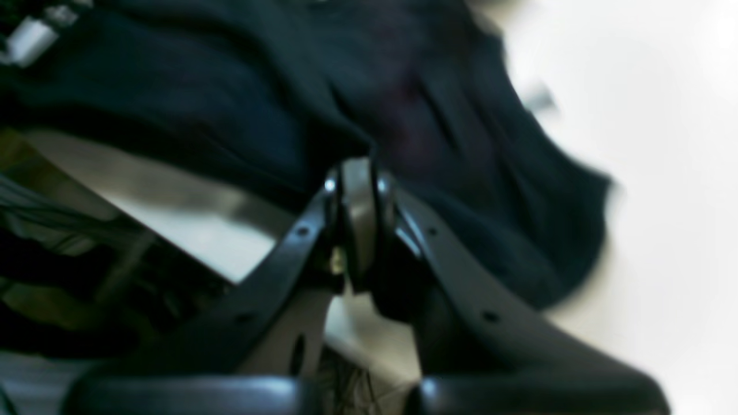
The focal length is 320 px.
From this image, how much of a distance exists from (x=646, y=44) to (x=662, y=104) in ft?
0.179

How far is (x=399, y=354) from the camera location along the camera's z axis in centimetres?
17.0

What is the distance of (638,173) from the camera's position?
18.6 centimetres

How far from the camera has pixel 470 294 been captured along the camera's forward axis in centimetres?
6.2

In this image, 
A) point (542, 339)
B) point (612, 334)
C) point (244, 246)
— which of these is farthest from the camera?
point (244, 246)

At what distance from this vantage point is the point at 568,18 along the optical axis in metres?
0.242

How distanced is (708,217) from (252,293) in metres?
0.234

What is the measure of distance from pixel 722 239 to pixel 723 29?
16.2 cm

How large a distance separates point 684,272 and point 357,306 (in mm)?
174

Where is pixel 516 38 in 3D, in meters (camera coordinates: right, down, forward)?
(0.112, -0.130, 0.242)

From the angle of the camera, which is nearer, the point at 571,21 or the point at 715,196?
the point at 715,196

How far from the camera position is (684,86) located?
0.665 ft

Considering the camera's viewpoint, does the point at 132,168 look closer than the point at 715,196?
No

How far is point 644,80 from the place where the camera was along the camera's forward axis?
0.210 m

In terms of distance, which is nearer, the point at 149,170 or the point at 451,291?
the point at 451,291

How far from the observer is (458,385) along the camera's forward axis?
0.122 feet

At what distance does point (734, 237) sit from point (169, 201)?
0.352m

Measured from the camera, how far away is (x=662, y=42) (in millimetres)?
219

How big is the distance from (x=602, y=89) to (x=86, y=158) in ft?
1.341

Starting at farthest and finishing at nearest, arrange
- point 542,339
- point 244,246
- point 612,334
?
point 244,246 → point 612,334 → point 542,339

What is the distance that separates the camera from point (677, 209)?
17.4cm

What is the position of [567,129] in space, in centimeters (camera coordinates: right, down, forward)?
(12.9, -5.1, 20.5)

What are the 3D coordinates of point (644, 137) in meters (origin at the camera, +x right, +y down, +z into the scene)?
(0.170, -0.044, 0.194)
